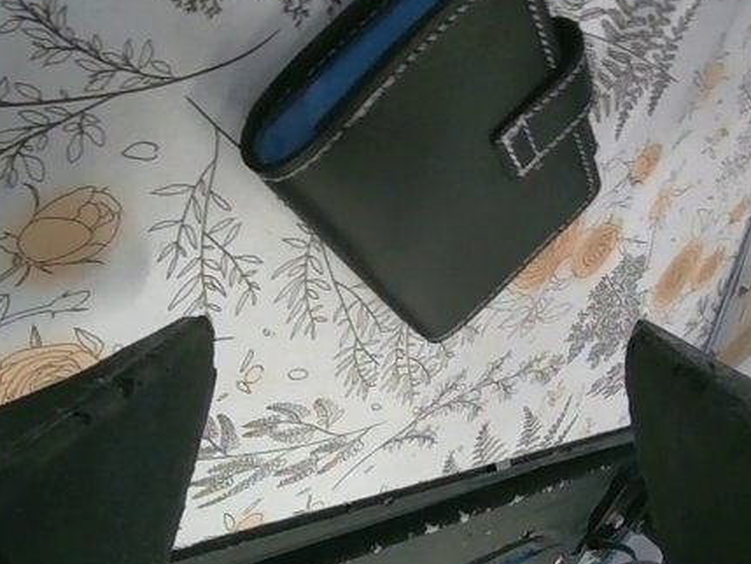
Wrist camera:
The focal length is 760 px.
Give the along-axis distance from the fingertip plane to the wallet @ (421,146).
approx. 0.040 metres

